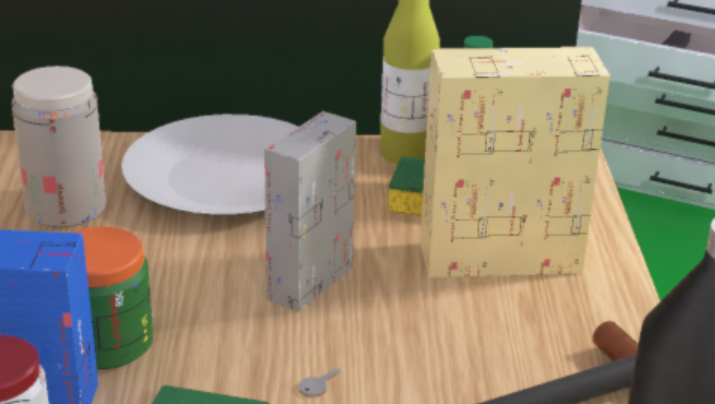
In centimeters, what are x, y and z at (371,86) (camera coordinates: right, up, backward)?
(1.9, 15.3, -172.2)

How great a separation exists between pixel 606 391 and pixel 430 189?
0.261 meters

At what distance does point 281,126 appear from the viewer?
1473 mm

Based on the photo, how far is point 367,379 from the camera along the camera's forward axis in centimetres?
110.9

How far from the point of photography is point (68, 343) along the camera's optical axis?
100.3 cm

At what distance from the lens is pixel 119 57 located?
1.694 metres

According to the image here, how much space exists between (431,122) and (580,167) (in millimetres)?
144

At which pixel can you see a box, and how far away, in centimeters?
(511, 159), 119.0 centimeters

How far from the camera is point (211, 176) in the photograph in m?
1.403

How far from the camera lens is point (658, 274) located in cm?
255.3

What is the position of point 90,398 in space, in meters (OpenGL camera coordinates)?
(-0.220, -0.162, -1.067)

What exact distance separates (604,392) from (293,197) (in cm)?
31.5

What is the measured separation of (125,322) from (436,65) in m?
0.357

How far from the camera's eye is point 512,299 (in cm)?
122.0

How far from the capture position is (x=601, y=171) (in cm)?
144.2
